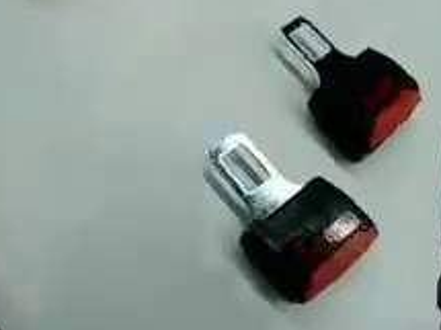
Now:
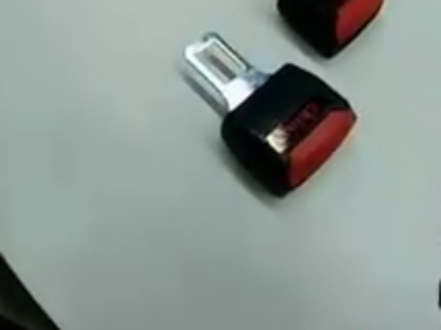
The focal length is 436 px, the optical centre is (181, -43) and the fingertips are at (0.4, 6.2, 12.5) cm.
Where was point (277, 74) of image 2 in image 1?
[305, 189]
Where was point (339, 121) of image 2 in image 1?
[361, 235]
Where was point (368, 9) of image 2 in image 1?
[401, 115]
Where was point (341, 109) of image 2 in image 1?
[364, 222]
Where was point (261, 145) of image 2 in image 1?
[280, 255]
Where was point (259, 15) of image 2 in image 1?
[287, 109]
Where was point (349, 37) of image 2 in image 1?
[379, 143]
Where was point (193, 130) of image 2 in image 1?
[211, 229]
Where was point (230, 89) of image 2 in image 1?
[255, 196]
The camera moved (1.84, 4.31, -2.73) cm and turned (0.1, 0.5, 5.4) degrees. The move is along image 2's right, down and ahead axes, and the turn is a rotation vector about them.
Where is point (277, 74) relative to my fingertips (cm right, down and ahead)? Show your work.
Match in image 1: (305, 189)
Lens distortion: too large to triangulate
Depth by eye ≈ 20.2 cm
Right of the camera ≈ 4.7 cm
Down from the camera ≈ 5.7 cm
Offset = (right, down, depth) − fingertips = (4.7, 5.7, 20.2) − (0.4, 6.2, 12.5) = (4.3, -0.5, 7.7) cm
Would closing now pinch that exact spot? no
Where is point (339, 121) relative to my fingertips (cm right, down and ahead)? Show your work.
Match in image 1: (361, 235)
Lens distortion: too large to triangulate
Depth by eye ≈ 18.3 cm
Right of the camera ≈ 7.4 cm
Down from the camera ≈ 7.7 cm
Offset = (right, down, depth) − fingertips = (7.4, 7.7, 18.3) − (0.4, 6.2, 12.5) = (7.0, 1.5, 5.8) cm
Would closing now pinch that exact spot? no
